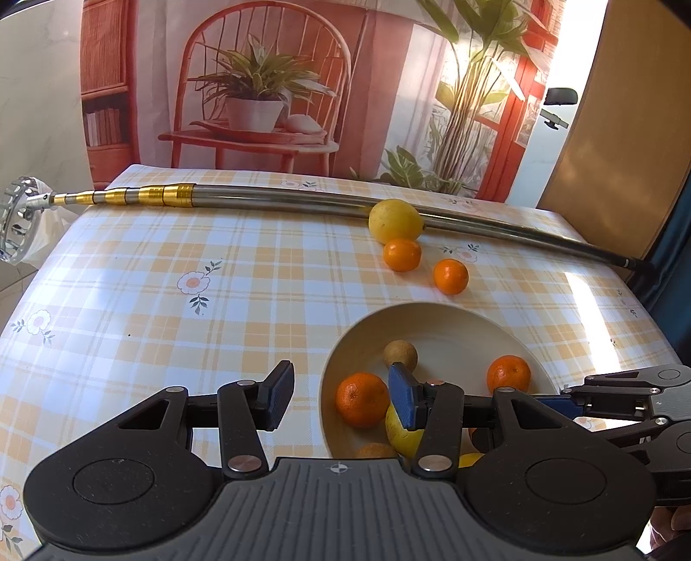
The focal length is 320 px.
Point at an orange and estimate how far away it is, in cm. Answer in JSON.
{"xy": [361, 394], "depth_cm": 18.7}
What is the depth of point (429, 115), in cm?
67.8
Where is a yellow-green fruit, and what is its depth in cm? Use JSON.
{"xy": [394, 219], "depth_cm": 33.7}
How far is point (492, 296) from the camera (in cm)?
33.7
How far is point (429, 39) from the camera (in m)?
0.543
